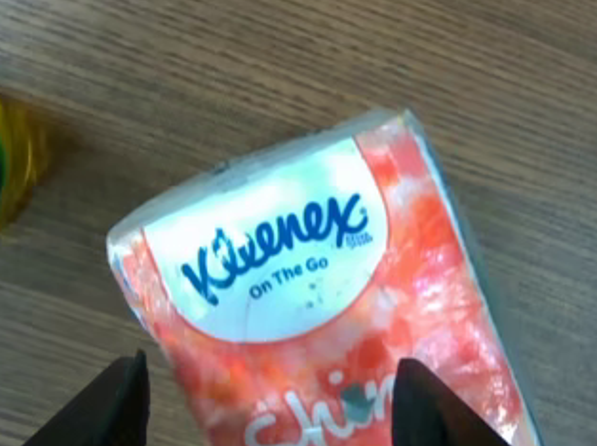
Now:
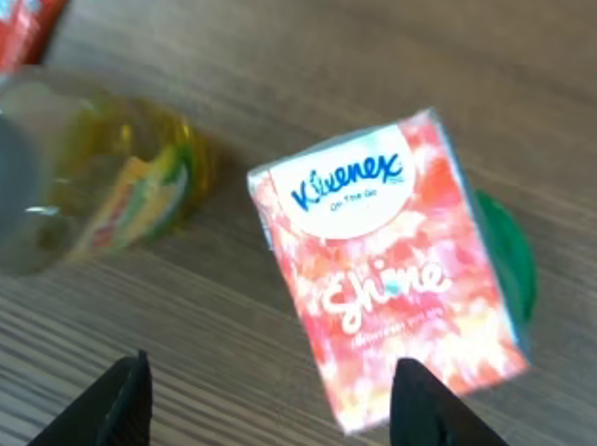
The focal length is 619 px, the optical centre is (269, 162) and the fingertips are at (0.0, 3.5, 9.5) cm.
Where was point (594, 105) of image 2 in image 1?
[536, 35]
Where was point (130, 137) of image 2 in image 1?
out of view
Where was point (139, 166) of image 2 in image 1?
out of view
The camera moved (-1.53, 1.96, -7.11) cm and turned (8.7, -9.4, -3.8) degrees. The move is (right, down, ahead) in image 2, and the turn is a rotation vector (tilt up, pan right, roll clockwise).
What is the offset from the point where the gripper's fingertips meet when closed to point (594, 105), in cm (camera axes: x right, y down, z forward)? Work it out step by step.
In image 1: (536, 35)
Lens distortion: small
Without the rotation = (536, 35) rotated by (-8.7, 9.4, 3.8) degrees = (666, 146)
Parallax in x = 666 − 594 = 72 px
Pixels from centre = 666 − 269 = 397 px
Depth = (focal length × move right − pixels from centre × move ahead) ÷ parallax = (619 × (-1.53) − 397 × (-7.11)) ÷ 72 = (-947.07 − (-2822.67)) ÷ 72 = 1875.6 ÷ 72 = 26.0 cm
Right of the camera = (x − centre x) × depth ÷ focal length = (594 − 269) × 26.0 ÷ 619 = 13.7 cm
Down from the camera = (y − centre y) × depth ÷ focal length = (105 − 162) × 26.0 ÷ 619 = -2.4 cm
Offset = (right, down, depth) − fingertips = (13.7, -2.4, 26.0) − (0.0, 3.5, 9.5) = (13.7, -5.9, 16.5) cm
Between the fingers? no
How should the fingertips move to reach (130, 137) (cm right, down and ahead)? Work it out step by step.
In image 1: out of view, so can't triangulate
Depth by eye ≈ 17.8 cm
Right of the camera = (x − centre x) × depth ÷ focal length = (130 − 269) × 17.8 ÷ 619 = -4.0 cm
Down from the camera = (y − centre y) × depth ÷ focal length = (137 − 162) × 17.8 ÷ 619 = -0.7 cm
Offset = (right, down, depth) − fingertips = (-4.0, -0.7, 17.8) − (0.0, 3.5, 9.5) = (-4.0, -4.2, 8.3) cm
Between the fingers? no
